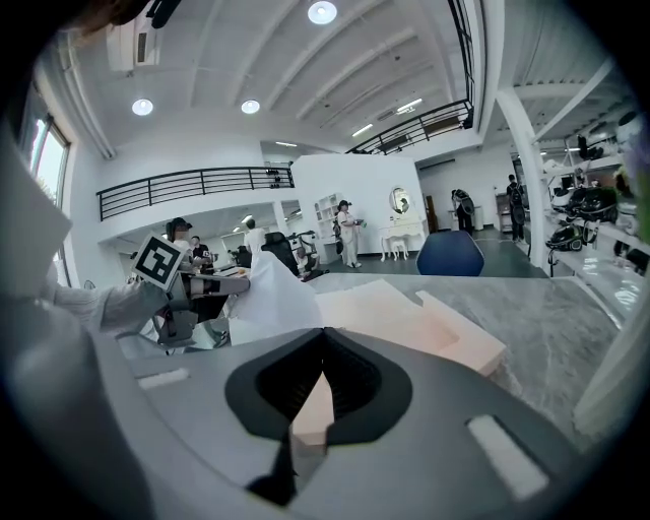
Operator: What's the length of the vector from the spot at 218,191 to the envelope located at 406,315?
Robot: Best guess: 5.32 m.
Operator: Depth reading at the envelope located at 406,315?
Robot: That's 0.37 m.
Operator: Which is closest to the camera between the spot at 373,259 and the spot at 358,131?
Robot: The closer one is the spot at 373,259.
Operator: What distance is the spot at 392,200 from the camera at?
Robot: I'd say 3.17 m.
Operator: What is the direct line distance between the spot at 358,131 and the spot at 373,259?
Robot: It comes to 7.08 m.
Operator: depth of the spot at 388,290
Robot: About 0.54 m from the camera.
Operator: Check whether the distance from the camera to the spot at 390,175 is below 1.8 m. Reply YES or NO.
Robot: NO
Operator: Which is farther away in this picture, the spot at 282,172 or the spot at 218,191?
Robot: The spot at 282,172 sits farther back.
